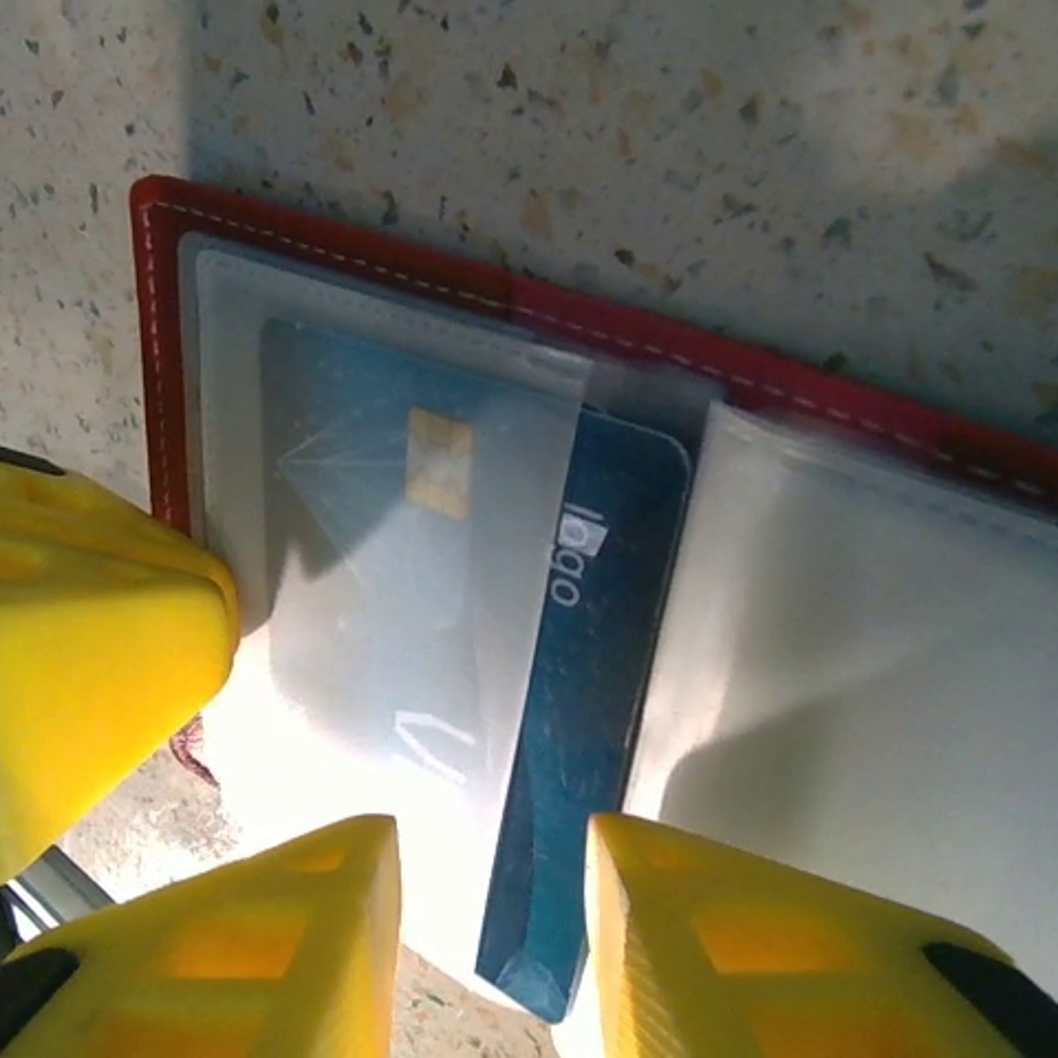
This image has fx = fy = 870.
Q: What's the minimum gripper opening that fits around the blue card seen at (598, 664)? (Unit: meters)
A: About 0.013 metres
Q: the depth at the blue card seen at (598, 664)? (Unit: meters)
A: About 0.091 metres
